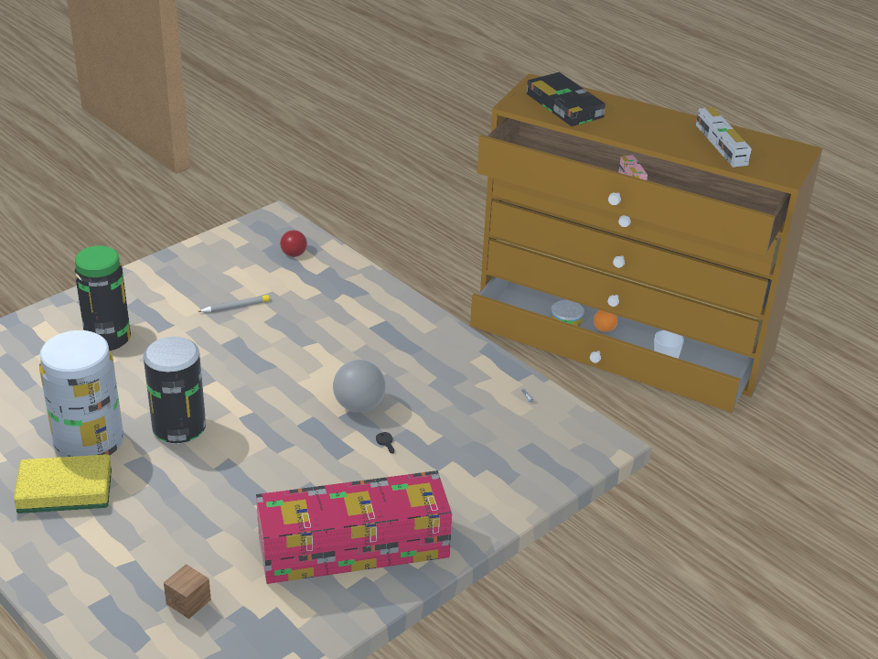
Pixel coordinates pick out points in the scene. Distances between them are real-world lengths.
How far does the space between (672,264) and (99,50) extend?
6.274ft

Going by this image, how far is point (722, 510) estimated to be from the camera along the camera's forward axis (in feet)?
9.545

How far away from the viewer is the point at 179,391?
160.0cm

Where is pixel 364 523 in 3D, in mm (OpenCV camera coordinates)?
(-81, 210, 1459)

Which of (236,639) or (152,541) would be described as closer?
(236,639)

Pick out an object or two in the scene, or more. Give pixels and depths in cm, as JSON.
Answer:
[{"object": "jar", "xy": [80, 394], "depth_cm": 155.1}, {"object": "can", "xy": [175, 389], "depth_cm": 159.6}]

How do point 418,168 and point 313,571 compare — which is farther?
point 418,168

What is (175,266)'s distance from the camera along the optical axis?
1.956 metres

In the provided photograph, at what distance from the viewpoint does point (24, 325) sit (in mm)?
1833

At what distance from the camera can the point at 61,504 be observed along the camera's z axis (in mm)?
1548

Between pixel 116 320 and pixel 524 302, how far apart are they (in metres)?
1.821

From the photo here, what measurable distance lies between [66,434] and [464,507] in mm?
477

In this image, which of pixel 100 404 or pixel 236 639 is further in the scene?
pixel 100 404

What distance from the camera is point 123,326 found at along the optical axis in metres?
1.783

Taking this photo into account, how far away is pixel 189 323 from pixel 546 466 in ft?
1.789

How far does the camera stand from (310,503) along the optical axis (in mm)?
1479

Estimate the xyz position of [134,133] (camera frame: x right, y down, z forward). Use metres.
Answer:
(-0.913, -0.589, 4.038)

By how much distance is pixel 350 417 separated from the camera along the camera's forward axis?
170.3 cm
